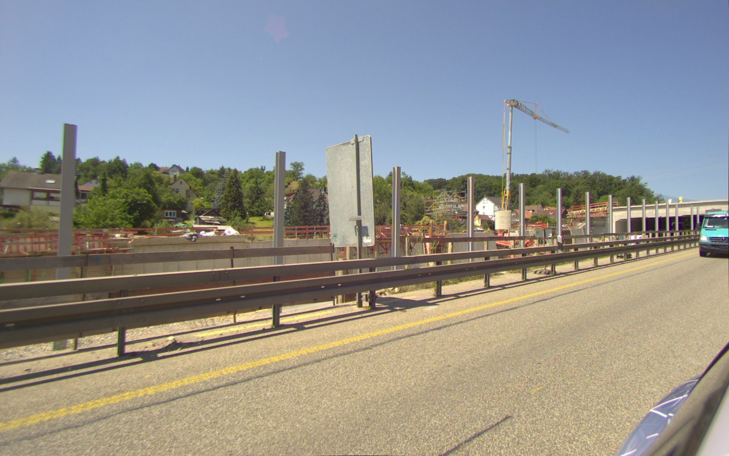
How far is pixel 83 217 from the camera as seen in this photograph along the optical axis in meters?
53.9

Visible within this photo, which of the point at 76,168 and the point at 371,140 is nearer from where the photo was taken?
the point at 371,140

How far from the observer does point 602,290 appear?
8.81 meters

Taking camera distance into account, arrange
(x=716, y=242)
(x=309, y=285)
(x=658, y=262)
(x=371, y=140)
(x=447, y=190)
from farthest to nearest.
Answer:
(x=447, y=190) → (x=309, y=285) → (x=716, y=242) → (x=658, y=262) → (x=371, y=140)

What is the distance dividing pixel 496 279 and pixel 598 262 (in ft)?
22.7

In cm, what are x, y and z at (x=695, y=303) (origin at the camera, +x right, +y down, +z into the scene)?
(646, 148, 725)

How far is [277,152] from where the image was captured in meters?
11.3

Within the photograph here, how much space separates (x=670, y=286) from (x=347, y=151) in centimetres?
862

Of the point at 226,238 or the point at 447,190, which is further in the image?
the point at 447,190

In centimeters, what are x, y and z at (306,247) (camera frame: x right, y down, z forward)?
(-98, 42, 692)

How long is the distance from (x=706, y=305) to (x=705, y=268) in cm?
833

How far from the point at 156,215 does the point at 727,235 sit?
7937 cm

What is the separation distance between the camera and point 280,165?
11.2 metres

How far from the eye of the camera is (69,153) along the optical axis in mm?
7990

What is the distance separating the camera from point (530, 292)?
8659 millimetres

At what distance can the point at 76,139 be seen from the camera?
321 inches

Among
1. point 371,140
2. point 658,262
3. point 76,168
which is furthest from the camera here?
point 658,262

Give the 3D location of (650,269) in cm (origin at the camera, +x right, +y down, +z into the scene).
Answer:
(1000, 153, 1294)

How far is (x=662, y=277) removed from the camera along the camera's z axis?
35.9 ft

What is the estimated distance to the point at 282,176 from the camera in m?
11.2

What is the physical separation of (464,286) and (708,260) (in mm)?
14017

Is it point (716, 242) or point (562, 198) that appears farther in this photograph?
point (562, 198)

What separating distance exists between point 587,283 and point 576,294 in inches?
75.1
